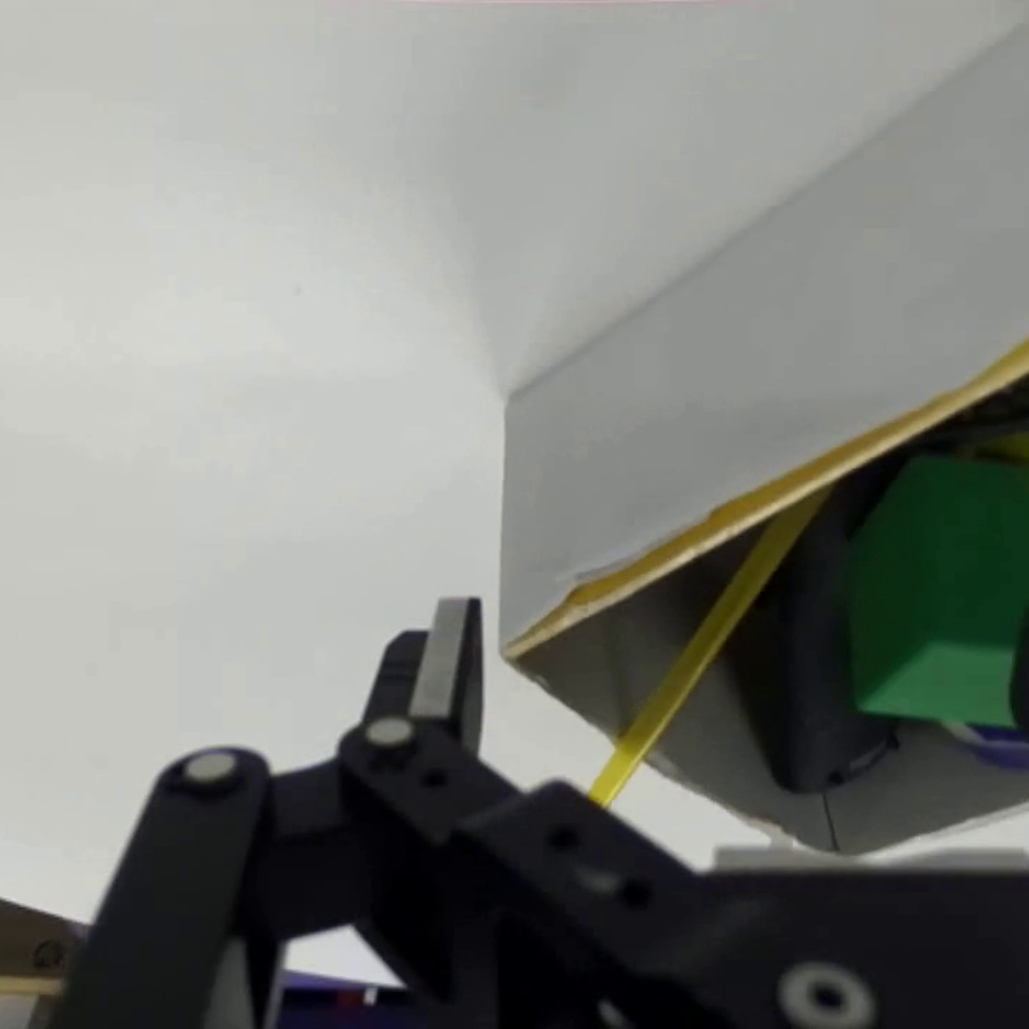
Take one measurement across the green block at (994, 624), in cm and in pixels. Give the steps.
Actual span ≈ 6.3 cm
Endpoints: (986, 723), (1009, 464)
Span in pixels = √((1009 − 986)² + (723 − 464)²) = 260 px
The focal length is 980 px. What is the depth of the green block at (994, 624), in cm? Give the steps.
Distance = focal length × actual span / span in pixels = 980 × 6.3 / 260 = 23.7 cm
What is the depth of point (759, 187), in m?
0.263
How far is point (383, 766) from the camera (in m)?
0.109
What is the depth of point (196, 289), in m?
0.285
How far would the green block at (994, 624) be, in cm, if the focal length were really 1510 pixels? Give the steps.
Distance = focal length × actual span / span in pixels = 1510 × 6.3 / 260 = 36.6 cm
